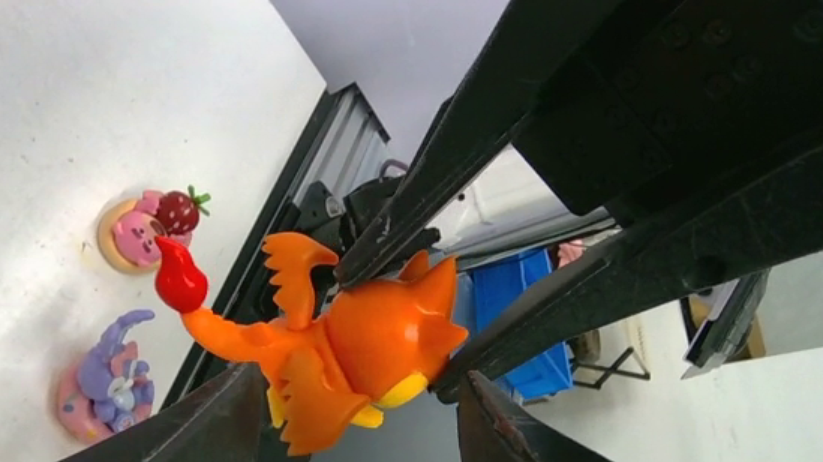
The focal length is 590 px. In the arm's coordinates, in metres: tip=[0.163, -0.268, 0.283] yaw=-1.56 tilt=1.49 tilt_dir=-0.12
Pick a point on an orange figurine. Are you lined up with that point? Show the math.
Orange figurine: pixel (353, 362)
Where the gripper would land if it went straight down: (320, 390)
Offset right in the picture ≈ 0.008 m
Offset up in the picture ≈ 0.011 m
Picture right, in the arm's axes = (cos(yaw), sin(yaw)) = (cos(-1.56), sin(-1.56)) = (0.011, -1.000)
Picture up, in the arm's axes = (-sin(yaw), cos(yaw)) = (1.000, 0.011)
Move = offset right × picture right + offset up × picture up = 0.008 × (0.011, -1.000) + 0.011 × (1.000, 0.011) = (0.011, -0.008) m
New position = tip + move = (0.163, -0.268) + (0.011, -0.008) = (0.174, -0.276) m
Distance to move = √(0.011² + (-0.008)²) = 0.014 m
Lined up (within 0.02 m)? 0.014 < 0.02, so yes
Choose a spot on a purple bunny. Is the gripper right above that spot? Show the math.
Purple bunny: pixel (105, 377)
Where the gripper would land if it went straight down: (320, 390)
Offset right in the picture ≈ 0.053 m (measured parallel to the ground, though from here the point appears left of the landing spot)
Offset up in the picture ≈ 0.075 m
Picture right, in the arm's axes = (cos(yaw), sin(yaw)) = (cos(-1.56), sin(-1.56)) = (0.011, -1.000)
Picture up, in the arm's axes = (-sin(yaw), cos(yaw)) = (1.000, 0.011)
Move = offset right × picture right + offset up × picture up = 0.053 × (0.011, -1.000) + 0.075 × (1.000, 0.011) = (0.076, -0.052) m
New position = tip + move = (0.163, -0.268) + (0.076, -0.052) = (0.239, -0.320) m
Distance to move = √(0.076² + (-0.052)²) = 0.092 m
Lined up (within 0.02 m)? 0.092 ≥ 0.02, so no
